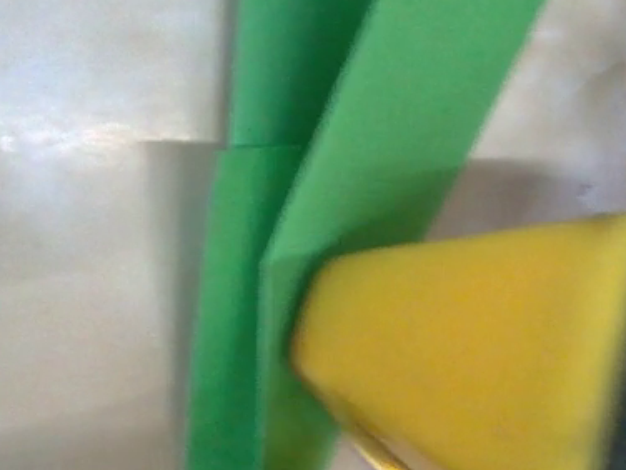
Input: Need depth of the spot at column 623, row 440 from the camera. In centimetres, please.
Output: 4.9 cm.
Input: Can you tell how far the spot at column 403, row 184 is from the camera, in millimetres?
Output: 90 mm.
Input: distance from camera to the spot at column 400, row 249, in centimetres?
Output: 7.6 cm.
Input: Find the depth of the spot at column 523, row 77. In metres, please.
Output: 0.120 m.
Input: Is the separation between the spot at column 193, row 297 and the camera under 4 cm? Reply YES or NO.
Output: NO.
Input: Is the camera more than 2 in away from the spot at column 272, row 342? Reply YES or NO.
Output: YES.
